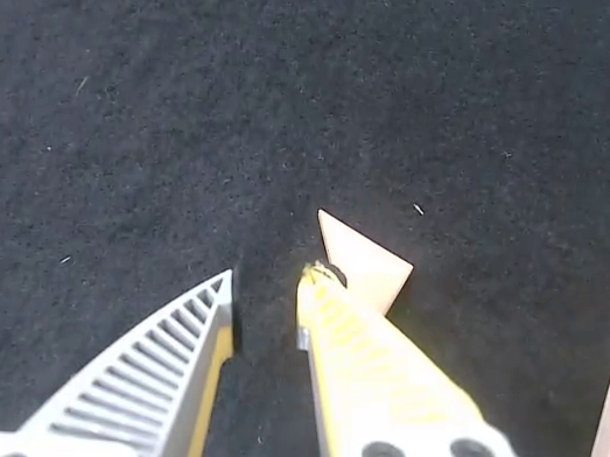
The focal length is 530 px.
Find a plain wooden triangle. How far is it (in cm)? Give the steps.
Pixel: (377, 273)
Edges: (324, 245), (398, 291)
Span in pixels = √((398 − 324)² + (291 − 245)²) = 87 px
True span ≈ 2.6 cm
Depth = focal length × true span / span in pixels = 530 × 2.6 / 87 = 15.8 cm
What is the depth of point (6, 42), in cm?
21.4
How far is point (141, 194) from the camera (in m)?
0.18
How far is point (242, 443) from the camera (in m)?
0.15
